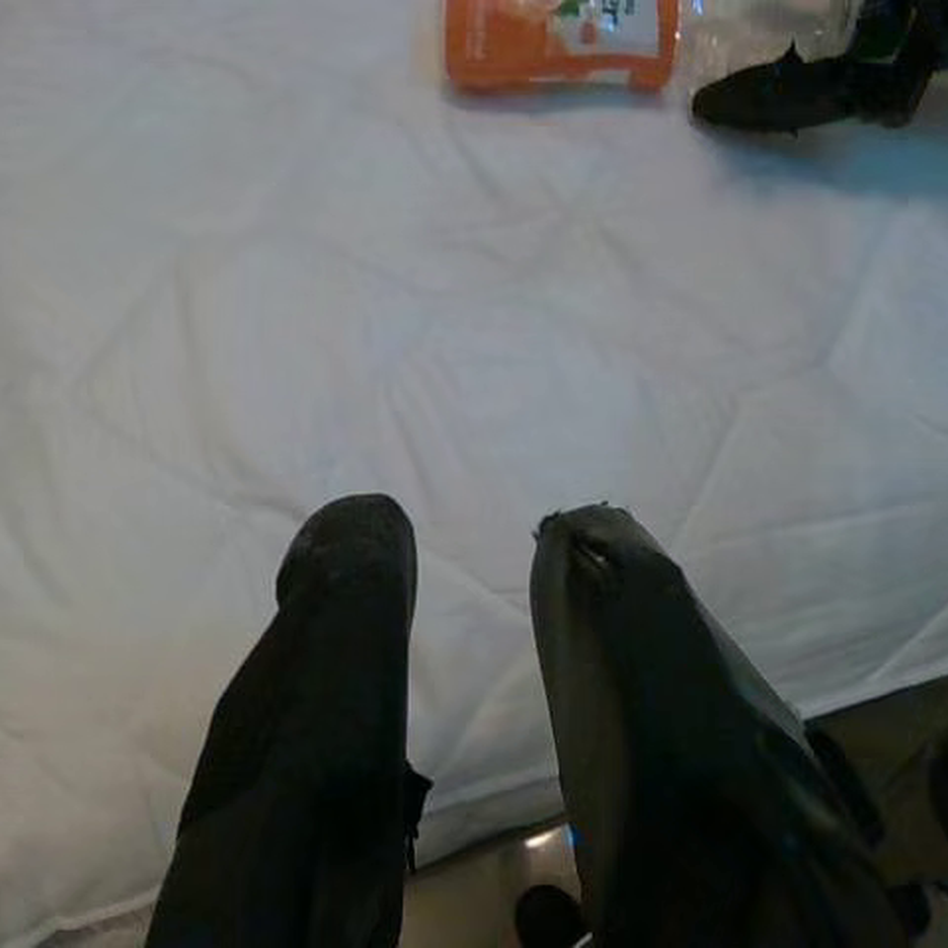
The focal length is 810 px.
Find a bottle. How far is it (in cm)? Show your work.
Location: (557, 38)
Edge pixels: (447, 46), (844, 46)
Size in the image = 844 - 447 = 397 px
Real size ~ 16.6 cm
Depth = focal length * real size / size in the image = 810 * 16.6 / 397 = 33.9 cm
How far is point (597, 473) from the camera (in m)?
0.303
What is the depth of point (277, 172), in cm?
36.9
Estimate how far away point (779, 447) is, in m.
0.302
